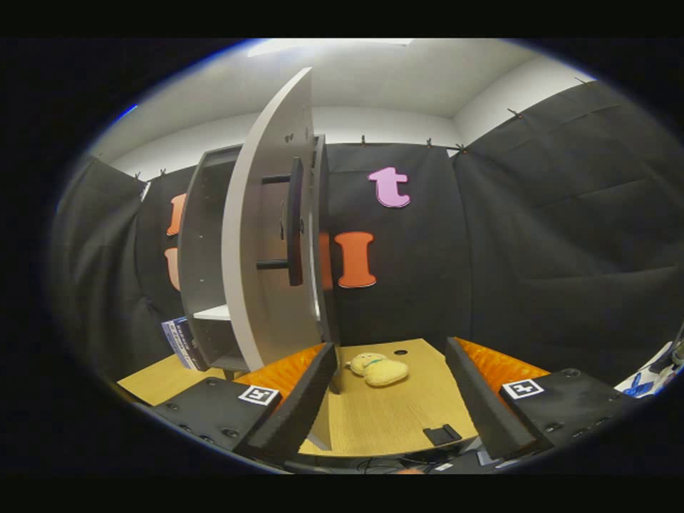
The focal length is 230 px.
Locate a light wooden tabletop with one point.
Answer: [382, 420]
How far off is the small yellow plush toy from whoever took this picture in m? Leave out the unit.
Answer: 0.639
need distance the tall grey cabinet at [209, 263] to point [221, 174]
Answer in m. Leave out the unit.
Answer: 0.386
